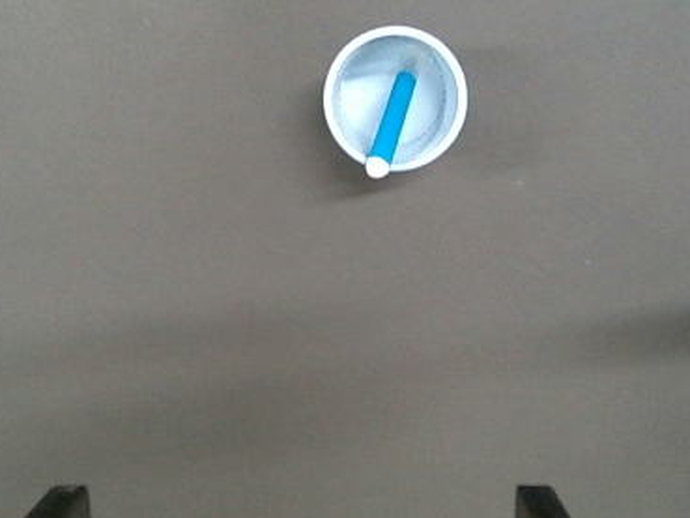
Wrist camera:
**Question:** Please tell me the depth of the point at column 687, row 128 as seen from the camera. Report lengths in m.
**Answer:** 0.551 m

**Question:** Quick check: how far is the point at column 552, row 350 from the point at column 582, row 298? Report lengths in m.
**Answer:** 0.051 m

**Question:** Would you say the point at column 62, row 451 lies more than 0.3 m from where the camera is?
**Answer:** yep

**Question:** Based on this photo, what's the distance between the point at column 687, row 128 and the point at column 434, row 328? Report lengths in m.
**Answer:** 0.249 m

